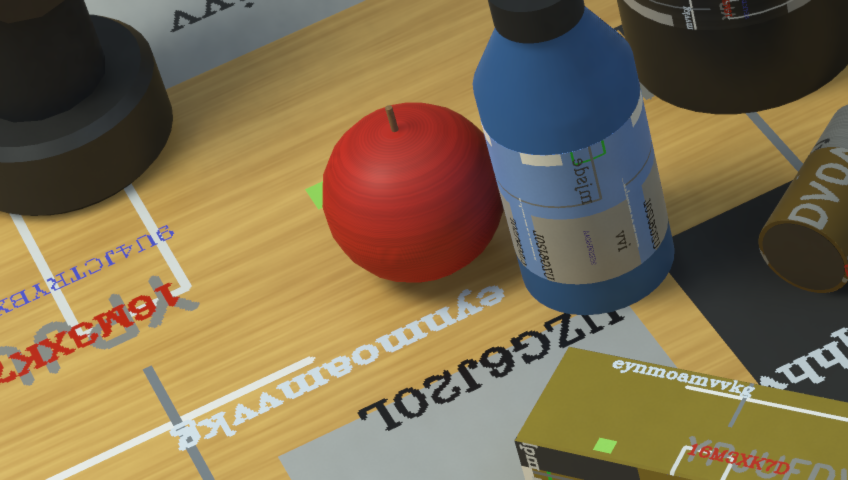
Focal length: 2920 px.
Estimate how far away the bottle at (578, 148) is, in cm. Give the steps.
Physical span ≈ 5.3 cm
Opposite edges: (493, 168), (649, 133)
Span in the image = √((649 - 493)² + (168 - 133)²) = 160 px
Depth = focal length · physical span / span in the image = 2920 · 5.3 / 160 = 96.7 cm
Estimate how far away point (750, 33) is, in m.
1.030
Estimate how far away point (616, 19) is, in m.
1.110
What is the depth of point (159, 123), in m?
1.101
